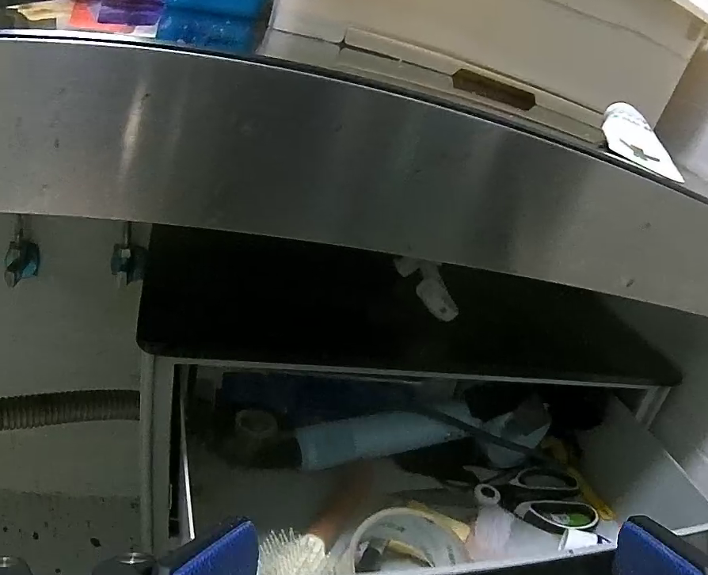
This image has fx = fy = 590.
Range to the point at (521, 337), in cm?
45.7 cm
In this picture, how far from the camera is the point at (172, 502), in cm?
41.9 cm
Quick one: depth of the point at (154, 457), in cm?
39.0 cm
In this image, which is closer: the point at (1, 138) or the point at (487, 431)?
The point at (1, 138)
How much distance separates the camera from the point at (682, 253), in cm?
31.7 cm
